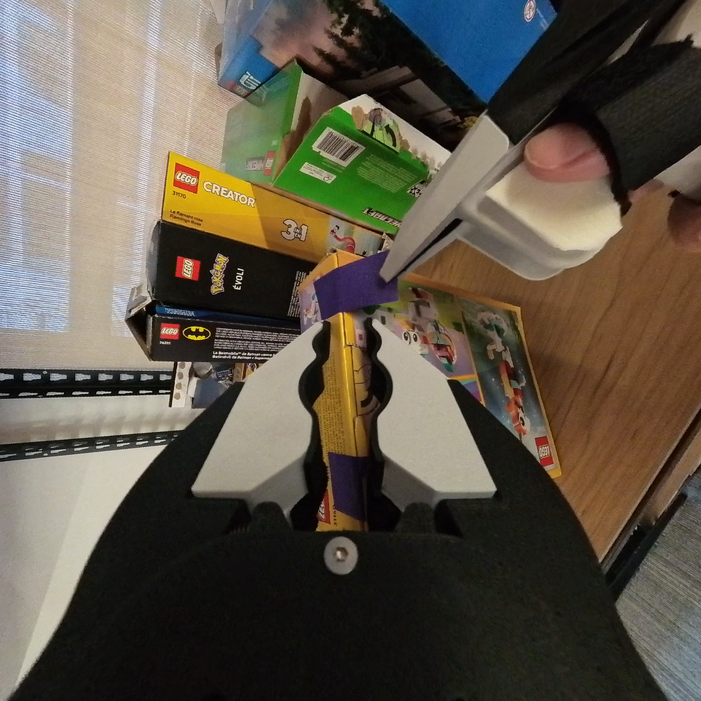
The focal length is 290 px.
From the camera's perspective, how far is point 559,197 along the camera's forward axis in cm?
9.8

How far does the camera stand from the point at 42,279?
17.56 inches

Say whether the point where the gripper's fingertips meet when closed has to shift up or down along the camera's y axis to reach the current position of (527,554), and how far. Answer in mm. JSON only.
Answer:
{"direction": "down", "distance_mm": 51}

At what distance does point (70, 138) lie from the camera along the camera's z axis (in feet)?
1.39

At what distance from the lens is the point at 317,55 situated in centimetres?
21.8

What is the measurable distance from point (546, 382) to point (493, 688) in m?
0.25

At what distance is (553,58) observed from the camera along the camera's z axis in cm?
8.3

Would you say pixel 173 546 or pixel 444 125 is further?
pixel 444 125

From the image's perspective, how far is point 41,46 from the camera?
0.39 meters

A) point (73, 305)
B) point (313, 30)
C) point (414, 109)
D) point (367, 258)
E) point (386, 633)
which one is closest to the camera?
point (386, 633)

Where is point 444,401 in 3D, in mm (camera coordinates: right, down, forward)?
(28, 15, 87)

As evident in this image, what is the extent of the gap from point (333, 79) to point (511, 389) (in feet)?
0.93

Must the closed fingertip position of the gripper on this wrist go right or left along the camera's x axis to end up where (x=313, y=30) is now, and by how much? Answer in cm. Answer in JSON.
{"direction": "left", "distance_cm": 2.4}

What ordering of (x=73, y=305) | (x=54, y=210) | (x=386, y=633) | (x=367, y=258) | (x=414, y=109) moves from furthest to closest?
(x=73, y=305), (x=54, y=210), (x=414, y=109), (x=367, y=258), (x=386, y=633)

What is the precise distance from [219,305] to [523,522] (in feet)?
1.06

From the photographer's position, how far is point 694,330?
0.585 ft

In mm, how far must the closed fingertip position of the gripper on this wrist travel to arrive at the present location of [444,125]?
230

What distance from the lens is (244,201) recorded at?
12.26 inches

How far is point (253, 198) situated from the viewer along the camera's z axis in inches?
12.39

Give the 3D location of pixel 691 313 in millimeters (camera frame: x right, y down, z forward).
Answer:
(208, -22, 179)

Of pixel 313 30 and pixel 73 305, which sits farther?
pixel 73 305

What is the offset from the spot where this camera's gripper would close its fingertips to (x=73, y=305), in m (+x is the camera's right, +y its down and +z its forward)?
(-0.447, -0.058, 0.323)

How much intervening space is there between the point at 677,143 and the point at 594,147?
1.8 cm

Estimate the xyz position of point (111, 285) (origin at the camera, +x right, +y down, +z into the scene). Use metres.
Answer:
(-0.403, -0.110, 0.496)

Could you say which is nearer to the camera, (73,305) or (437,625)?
(437,625)

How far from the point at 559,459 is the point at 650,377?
0.08m

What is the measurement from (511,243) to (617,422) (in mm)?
179
